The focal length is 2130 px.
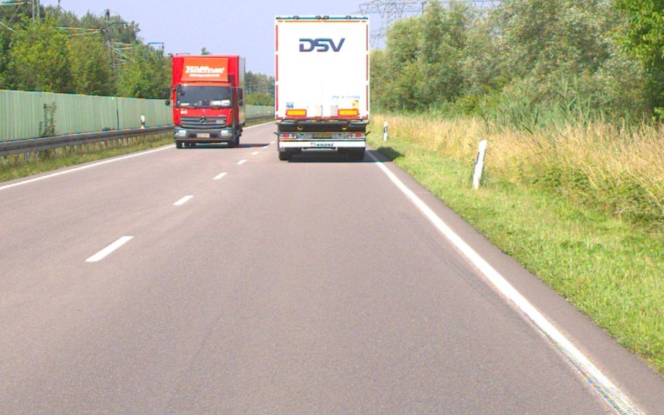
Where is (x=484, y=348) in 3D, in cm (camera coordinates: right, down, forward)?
(97, 89, 1354)

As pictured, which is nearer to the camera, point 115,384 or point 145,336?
point 115,384

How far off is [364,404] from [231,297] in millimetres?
6104

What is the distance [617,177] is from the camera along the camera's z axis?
31.1m

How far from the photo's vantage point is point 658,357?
1306 cm

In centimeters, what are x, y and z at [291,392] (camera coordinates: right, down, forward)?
(-22, 98, 1140)

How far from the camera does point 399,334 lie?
14.4 metres

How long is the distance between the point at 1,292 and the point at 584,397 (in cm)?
752

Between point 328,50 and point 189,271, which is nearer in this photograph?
point 189,271

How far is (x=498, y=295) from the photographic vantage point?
17394 mm

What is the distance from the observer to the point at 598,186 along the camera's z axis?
33.3 m

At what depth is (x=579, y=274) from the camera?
18.3 metres

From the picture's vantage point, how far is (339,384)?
464 inches

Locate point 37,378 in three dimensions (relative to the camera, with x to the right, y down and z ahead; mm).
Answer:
(-1654, 953, 12010)

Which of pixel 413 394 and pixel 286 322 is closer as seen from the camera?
pixel 413 394

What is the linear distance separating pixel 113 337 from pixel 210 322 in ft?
3.64

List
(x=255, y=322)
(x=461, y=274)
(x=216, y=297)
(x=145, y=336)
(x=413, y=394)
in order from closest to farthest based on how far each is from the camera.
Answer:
1. (x=413, y=394)
2. (x=145, y=336)
3. (x=255, y=322)
4. (x=216, y=297)
5. (x=461, y=274)

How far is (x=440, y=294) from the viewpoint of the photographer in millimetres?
17492

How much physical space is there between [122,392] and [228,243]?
40.4 feet

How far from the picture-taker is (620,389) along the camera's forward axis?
1167cm

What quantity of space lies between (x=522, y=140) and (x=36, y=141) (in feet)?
39.7

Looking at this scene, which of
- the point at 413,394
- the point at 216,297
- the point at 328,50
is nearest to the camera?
the point at 413,394

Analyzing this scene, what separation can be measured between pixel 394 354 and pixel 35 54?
5685cm
